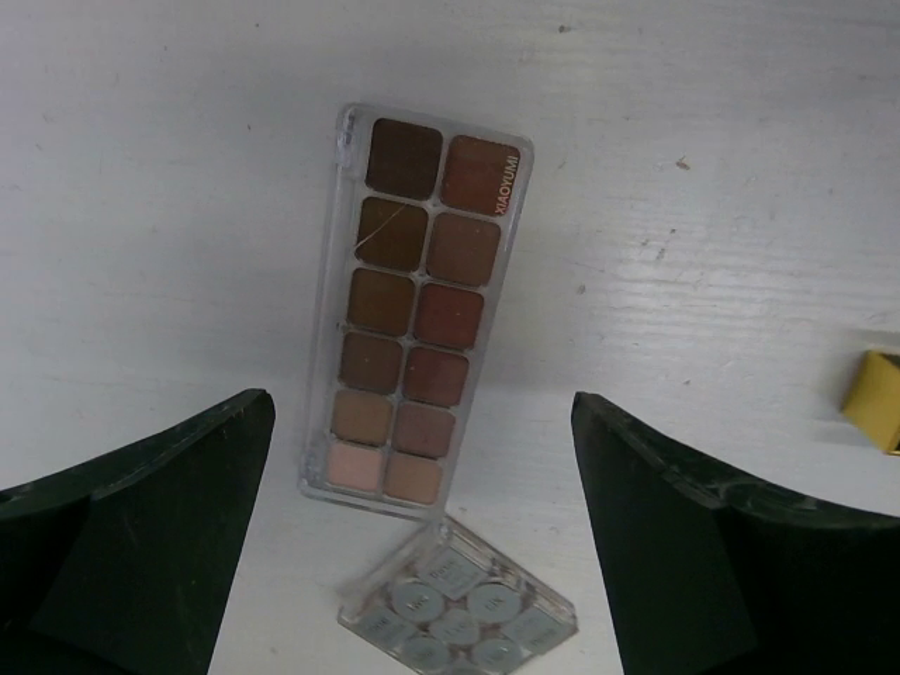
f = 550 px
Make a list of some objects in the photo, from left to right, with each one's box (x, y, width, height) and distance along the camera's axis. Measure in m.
- brown eyeshadow palette: [301, 105, 232, 413], 0.161 m
- clear plastic case: [339, 518, 239, 157], 0.214 m
- yellow box: [842, 350, 58, 106], 0.161 m

